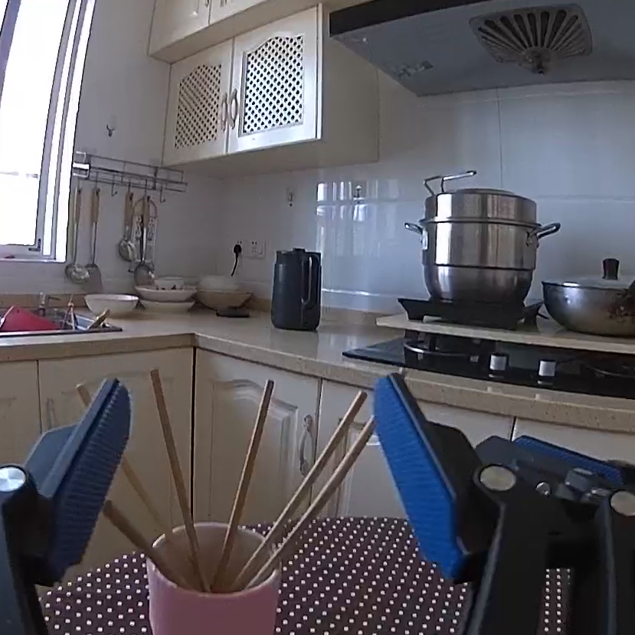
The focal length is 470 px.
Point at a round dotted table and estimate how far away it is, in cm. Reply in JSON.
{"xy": [369, 634], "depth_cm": 27.8}
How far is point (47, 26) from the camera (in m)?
1.506
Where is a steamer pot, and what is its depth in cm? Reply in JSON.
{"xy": [480, 251], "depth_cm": 90.7}
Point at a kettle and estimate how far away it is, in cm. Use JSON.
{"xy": [296, 289], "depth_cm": 130.8}
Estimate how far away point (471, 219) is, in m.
0.916
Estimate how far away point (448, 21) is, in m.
0.869
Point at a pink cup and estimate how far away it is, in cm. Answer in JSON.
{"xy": [214, 623], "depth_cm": 20.8}
